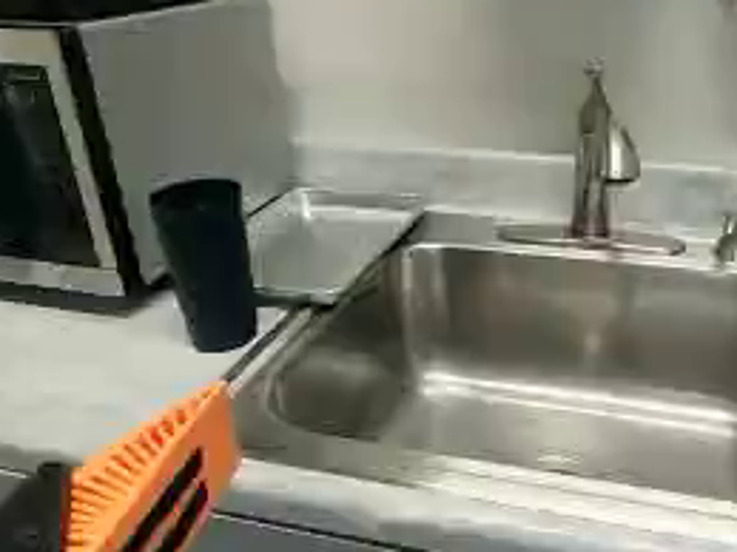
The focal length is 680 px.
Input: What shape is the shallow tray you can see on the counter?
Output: The tray is rectangular.
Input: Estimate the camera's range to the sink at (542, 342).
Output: about 37.0 inches
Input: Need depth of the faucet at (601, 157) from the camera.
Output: about 32.9 inches
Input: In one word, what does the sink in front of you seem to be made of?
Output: Metal
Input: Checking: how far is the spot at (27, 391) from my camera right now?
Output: about 29.1 inches
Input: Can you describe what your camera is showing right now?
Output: I see a kitchen counter with a sink and faucet, a dark cup, a shallow tray and a microwave, with an orange gripper finger in the foreground.
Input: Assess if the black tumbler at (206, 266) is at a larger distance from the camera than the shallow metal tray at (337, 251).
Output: no
